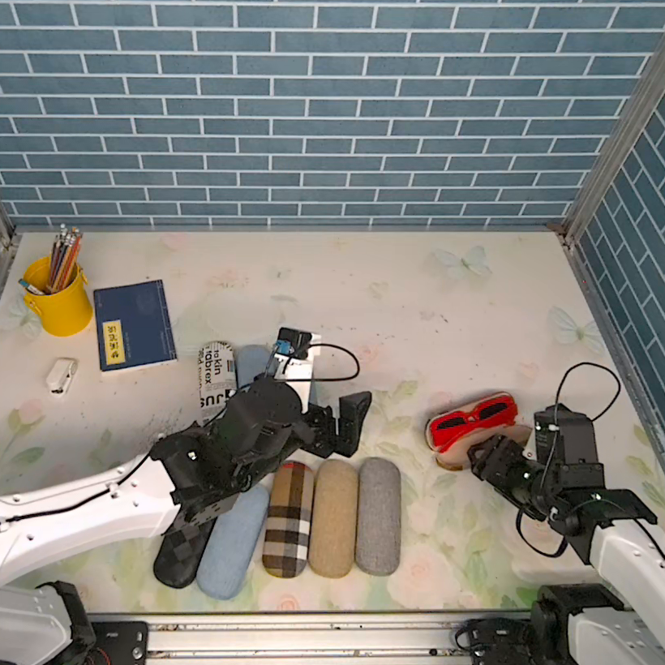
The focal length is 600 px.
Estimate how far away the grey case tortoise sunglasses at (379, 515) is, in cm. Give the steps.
True size ~ 15.7 cm
Edges: (379, 457), (379, 573)
Size in the image = 573 - 457 = 116 px
Distance from the camera = focal length * true size / size in the image = 600 * 15.7 / 116 = 81.2 cm
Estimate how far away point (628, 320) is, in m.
1.100
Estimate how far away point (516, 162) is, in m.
1.143
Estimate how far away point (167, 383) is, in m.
1.013
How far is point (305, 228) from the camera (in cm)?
125.8
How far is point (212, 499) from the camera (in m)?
0.570
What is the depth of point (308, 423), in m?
0.679
